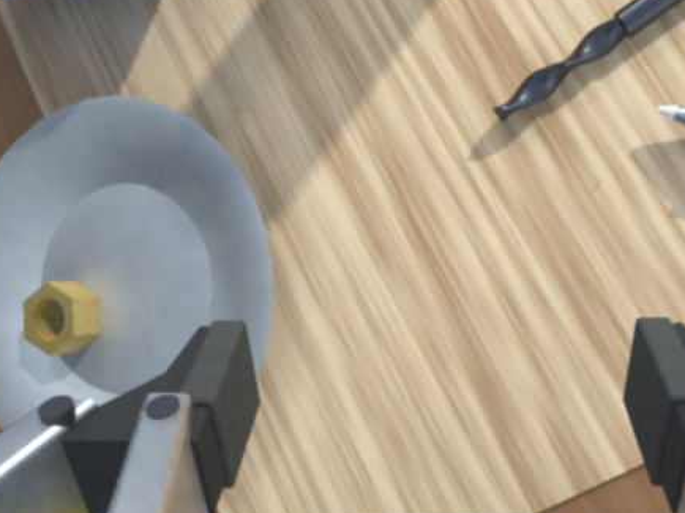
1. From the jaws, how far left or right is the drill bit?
Right: 2.3 inches
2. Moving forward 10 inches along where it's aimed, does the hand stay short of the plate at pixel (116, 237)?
No
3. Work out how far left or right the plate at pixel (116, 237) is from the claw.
Left: 5.2 inches
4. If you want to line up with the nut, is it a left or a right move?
Left
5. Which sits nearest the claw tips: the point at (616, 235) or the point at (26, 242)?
The point at (616, 235)
